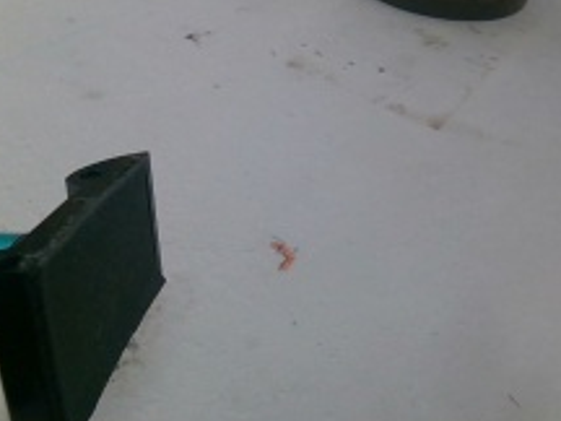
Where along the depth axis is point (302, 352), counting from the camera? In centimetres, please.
About 14 cm.

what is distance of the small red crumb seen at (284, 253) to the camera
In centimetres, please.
About 17 cm.

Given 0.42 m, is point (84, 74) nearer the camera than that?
Yep.

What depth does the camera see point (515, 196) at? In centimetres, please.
About 19 cm.

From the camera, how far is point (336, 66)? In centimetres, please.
About 25 cm.

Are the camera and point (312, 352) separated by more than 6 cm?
Yep.

